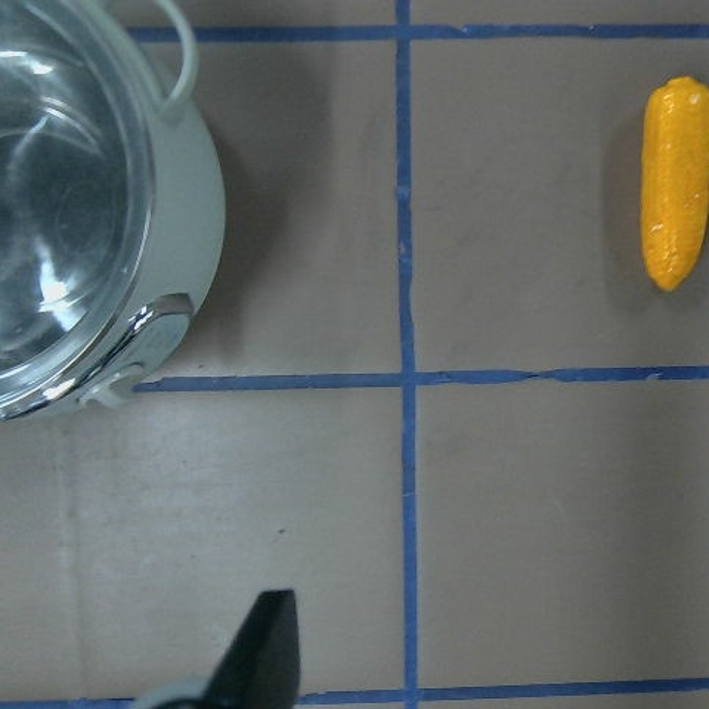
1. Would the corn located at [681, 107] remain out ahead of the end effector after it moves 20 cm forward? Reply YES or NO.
YES
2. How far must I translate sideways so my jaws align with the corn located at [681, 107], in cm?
14 cm right
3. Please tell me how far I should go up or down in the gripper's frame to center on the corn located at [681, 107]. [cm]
19 cm up
